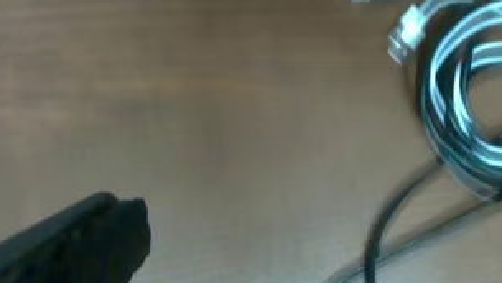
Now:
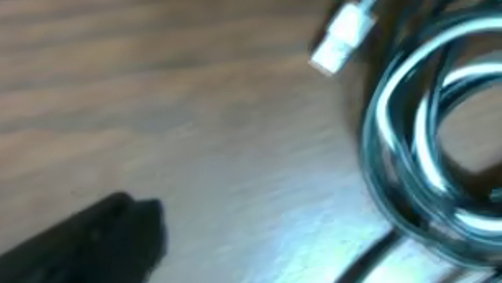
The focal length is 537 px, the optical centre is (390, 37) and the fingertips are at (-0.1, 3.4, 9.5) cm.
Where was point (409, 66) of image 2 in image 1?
[449, 44]
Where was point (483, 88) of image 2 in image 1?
[494, 73]
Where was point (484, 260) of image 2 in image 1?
[493, 183]
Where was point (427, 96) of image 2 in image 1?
[461, 61]
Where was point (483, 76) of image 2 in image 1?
[494, 60]
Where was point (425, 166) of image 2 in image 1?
[460, 111]
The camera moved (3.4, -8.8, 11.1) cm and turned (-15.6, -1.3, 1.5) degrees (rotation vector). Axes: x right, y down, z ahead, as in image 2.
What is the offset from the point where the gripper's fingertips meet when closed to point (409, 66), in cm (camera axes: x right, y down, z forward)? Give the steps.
Same point in image 1: (449, 44)
Lens distortion: small
Without the rotation = (449, 44) rotated by (15.6, 1.3, -1.5) degrees = (462, -107)
Parallax in y = -107 - 66 = -173 px
Pixels from centre = -107 - 37 = -144 px
Depth = (focal length · move down - pixels from centre · move ahead) / parallax = (537 · (-8.8) - (-144) · 11.1) / (-173) = (-4725.6 - (-1598.4)) / (-173) = -3127.2 / (-173) = 18.1 cm
Right of the camera = (x - centre x) · depth / focal length = (409 - 390) · 18.1 / 537 = 0.6 cm
Down from the camera = (y - centre y) · depth / focal length = (66 - 37) · 18.1 / 537 = 1.0 cm
From the fingertips = (right, down, depth) - fingertips = (0.6, 1.0, 18.1) - (-0.1, 3.4, 9.5) = (0.7, -2.4, 8.6) cm
Between the fingers? no
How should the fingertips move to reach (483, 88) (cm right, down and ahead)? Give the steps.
Same point in image 1: (494, 73)
Lens distortion: small
Without the rotation = (494, 73) rotated by (15.6, 1.3, -1.5) degrees = (508, -78)
Parallax in y = -78 - 88 = -166 px
Pixels from centre = -78 - 37 = -115 px
Depth = (focal length · move down - pixels from centre · move ahead) / parallax = (537 · (-8.8) - (-115) · 11.1) / (-166) = (-4725.6 - (-1276.5)) / (-166) = -3449.1 / (-166) = 20.8 cm
Right of the camera = (x - centre x) · depth / focal length = (483 - 390) · 20.8 / 537 = 3.6 cm
Down from the camera = (y - centre y) · depth / focal length = (88 - 37) · 20.8 / 537 = 2.0 cm
From the fingertips = (right, down, depth) - fingertips = (3.6, 2.0, 20.8) - (-0.1, 3.4, 9.5) = (3.7, -1.4, 11.3) cm
Between the fingers? no
